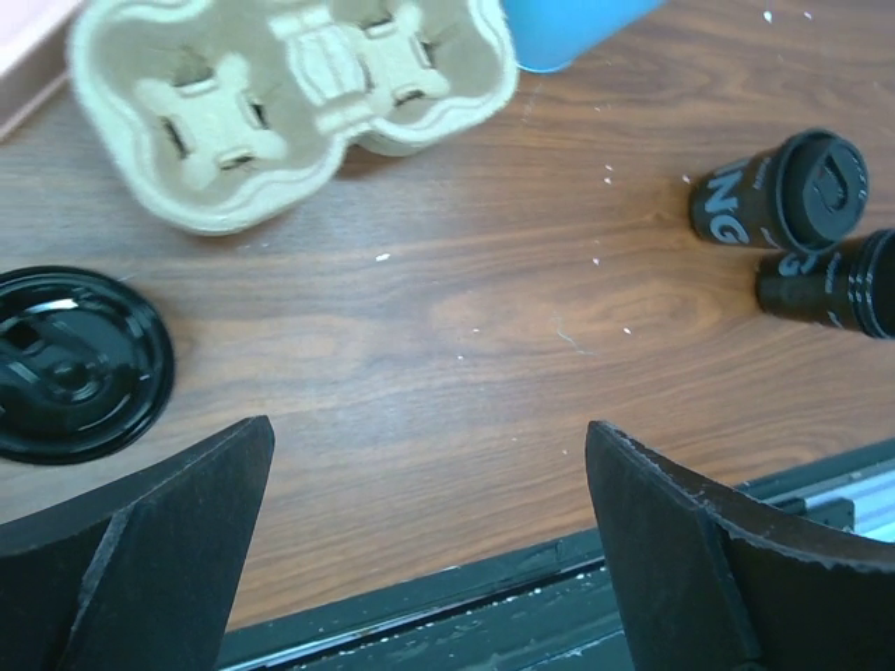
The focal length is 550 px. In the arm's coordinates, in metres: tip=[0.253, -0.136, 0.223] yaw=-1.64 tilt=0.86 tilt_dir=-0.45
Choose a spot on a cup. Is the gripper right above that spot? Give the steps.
Cup: pixel (793, 196)
Spot straight below the gripper: (303, 358)
Gap right in the picture ≈ 0.313 m
Gap up in the picture ≈ 0.111 m
Picture right, in the arm's axes = (cos(yaw), sin(yaw)) = (cos(-1.64), sin(-1.64)) = (-0.069, -0.998)
Picture up, in the arm's axes = (-sin(yaw), cos(yaw)) = (0.998, -0.069)
Move = gap right × picture right + gap up × picture up = 0.313 × (-0.069, -0.998) + 0.111 × (0.998, -0.069) = (0.089, -0.320) m
New position = tip + move = (0.253, -0.136) + (0.089, -0.320) = (0.342, -0.456) m
Length of the move = √(0.089² + (-0.320)²) = 0.332 m
Lined up (within 0.02 m)? 0.332 ≥ 0.02, so no
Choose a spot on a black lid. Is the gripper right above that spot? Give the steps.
Black lid: pixel (825, 171)
Spot straight below the gripper: (303, 358)
Gap right in the picture ≈ 0.339 m
Gap up in the picture ≈ 0.130 m
Picture right, in the arm's axes = (cos(yaw), sin(yaw)) = (cos(-1.64), sin(-1.64)) = (-0.069, -0.998)
Picture up, in the arm's axes = (-sin(yaw), cos(yaw)) = (0.998, -0.069)
Move = gap right × picture right + gap up × picture up = 0.339 × (-0.069, -0.998) + 0.130 × (0.998, -0.069) = (0.106, -0.347) m
New position = tip + move = (0.253, -0.136) + (0.106, -0.347) = (0.359, -0.483) m
Length of the move = √(0.106² + (-0.347)²) = 0.363 m
Lined up (within 0.02 m)? 0.363 ≥ 0.02, so no
